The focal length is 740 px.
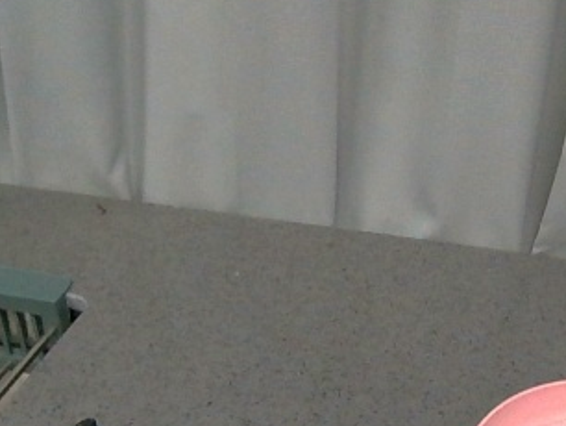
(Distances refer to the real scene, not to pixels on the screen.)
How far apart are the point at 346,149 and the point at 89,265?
26.9 cm

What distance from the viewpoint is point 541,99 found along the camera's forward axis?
25.63 inches

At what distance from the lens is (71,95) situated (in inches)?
30.92

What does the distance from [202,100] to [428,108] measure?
0.717 feet

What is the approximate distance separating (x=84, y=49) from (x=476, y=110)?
14.97 inches

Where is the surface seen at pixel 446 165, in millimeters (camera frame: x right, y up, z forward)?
(157, 44, 707)

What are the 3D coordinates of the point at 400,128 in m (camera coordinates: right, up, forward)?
(0.112, 0.078, 0.706)

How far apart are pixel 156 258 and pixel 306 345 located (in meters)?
0.197

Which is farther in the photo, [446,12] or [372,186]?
[372,186]

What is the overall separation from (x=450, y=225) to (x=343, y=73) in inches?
7.12

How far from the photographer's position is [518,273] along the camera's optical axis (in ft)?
2.264

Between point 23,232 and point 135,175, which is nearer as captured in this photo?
point 23,232

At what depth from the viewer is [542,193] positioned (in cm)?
69.8

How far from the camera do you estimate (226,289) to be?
66.0cm

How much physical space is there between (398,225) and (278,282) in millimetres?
154

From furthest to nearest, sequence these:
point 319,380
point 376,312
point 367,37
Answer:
point 367,37
point 376,312
point 319,380

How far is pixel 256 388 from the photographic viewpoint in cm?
53.9

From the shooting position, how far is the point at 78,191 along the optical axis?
84.3 cm

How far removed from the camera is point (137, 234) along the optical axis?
0.753 metres

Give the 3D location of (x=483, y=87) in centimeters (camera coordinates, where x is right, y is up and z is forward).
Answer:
(17.8, 11.0, 66.1)

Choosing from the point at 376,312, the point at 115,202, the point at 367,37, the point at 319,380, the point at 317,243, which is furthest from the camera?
the point at 115,202

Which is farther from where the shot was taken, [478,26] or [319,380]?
[478,26]

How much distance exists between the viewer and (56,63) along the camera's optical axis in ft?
2.524
